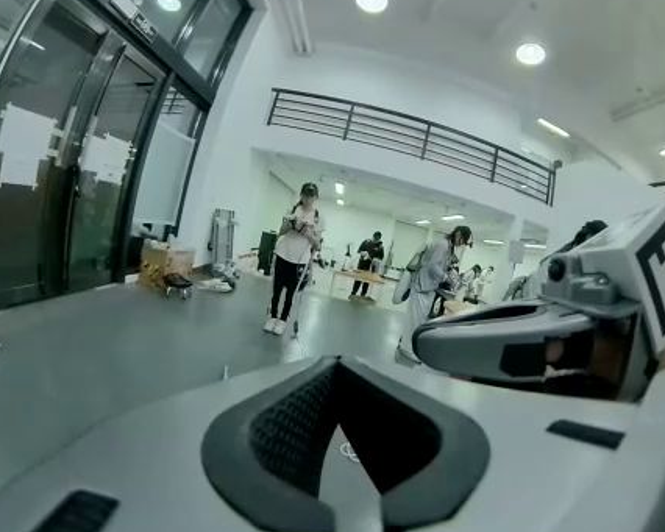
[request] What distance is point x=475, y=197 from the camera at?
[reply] Somewhere near 395.6 cm.
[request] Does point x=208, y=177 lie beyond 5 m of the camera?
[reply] no
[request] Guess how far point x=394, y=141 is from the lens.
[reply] Close to 398.7 cm.
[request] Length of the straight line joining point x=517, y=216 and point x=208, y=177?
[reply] My estimate is 562.1 cm.
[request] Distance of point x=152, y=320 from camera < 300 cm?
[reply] yes
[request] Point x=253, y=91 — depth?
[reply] Estimated at 339.1 cm.
